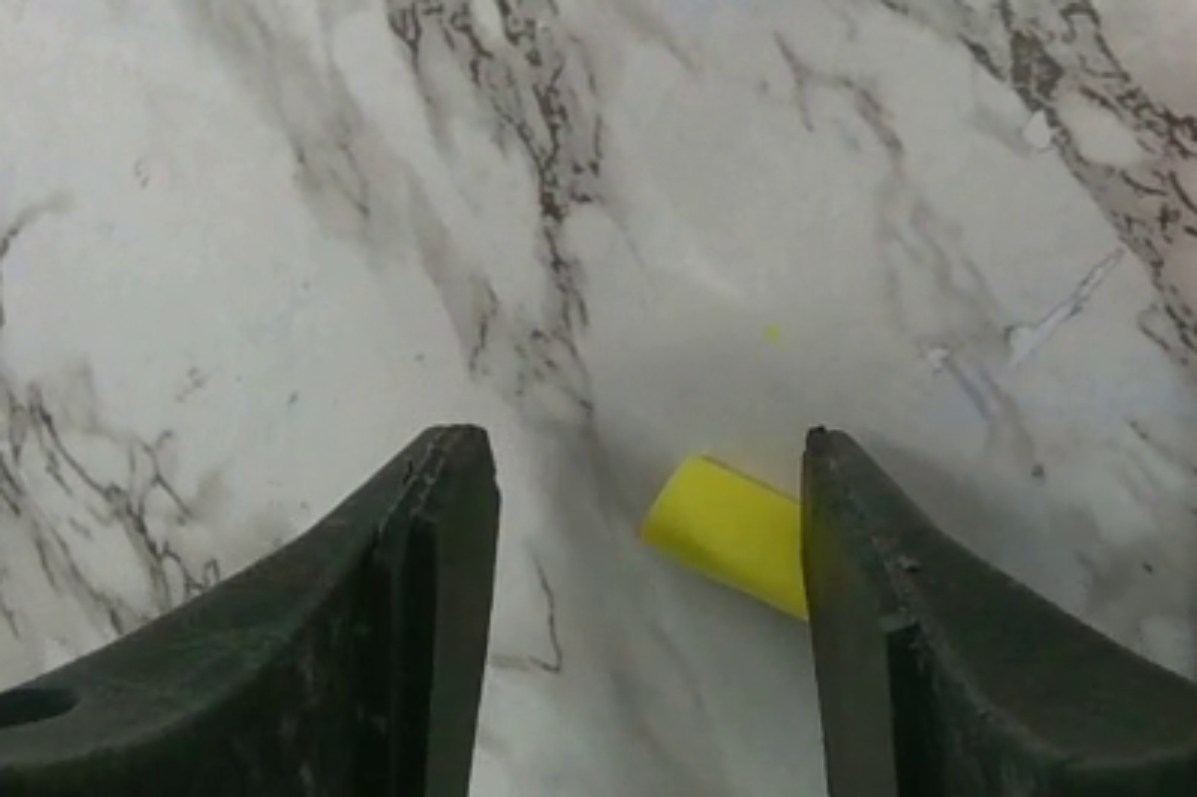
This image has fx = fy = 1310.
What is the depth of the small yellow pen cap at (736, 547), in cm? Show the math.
Real span ≈ 1.3 cm
Edges: (719, 582), (767, 486)
Apparent span = √((767 - 719)² + (582 - 486)²) = 107 px
Depth = focal length · real span / apparent span = 1310 · 1.3 / 107 = 15.9 cm
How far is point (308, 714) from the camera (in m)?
0.080
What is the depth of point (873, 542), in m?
0.104
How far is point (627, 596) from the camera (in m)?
0.169
